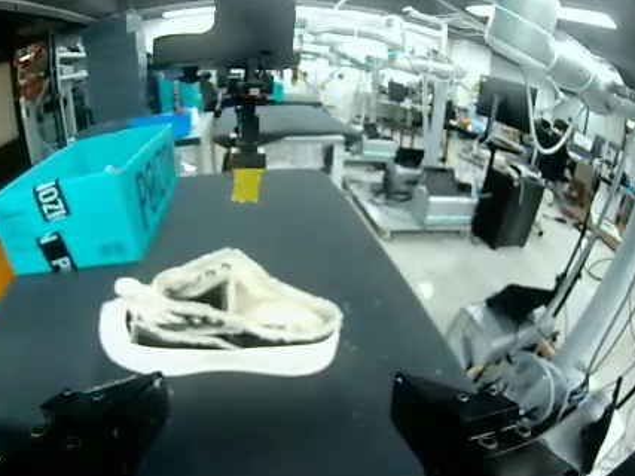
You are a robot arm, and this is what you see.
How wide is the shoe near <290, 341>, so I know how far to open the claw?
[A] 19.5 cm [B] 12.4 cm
[B] 12.4 cm
